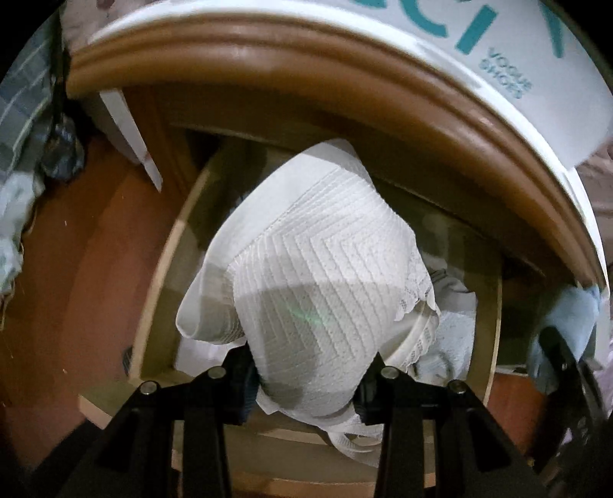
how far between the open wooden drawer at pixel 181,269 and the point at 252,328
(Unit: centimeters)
14.3 centimeters
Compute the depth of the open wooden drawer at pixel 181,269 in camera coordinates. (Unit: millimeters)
195 millimeters
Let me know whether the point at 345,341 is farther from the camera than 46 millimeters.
yes
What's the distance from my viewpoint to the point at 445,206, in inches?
5.0 inches
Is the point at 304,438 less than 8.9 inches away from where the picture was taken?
yes
